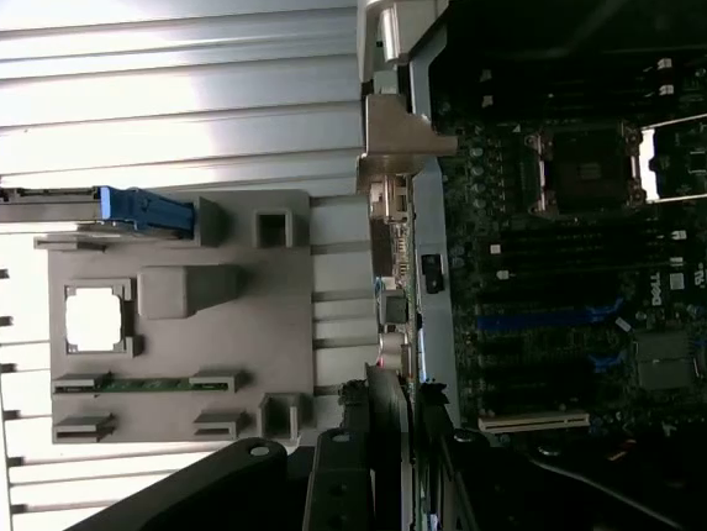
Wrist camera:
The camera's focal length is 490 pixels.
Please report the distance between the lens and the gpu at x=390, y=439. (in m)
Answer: 0.132 metres.
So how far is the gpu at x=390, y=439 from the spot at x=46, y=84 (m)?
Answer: 0.440 metres.
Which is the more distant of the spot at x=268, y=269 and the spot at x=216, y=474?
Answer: The spot at x=268, y=269.
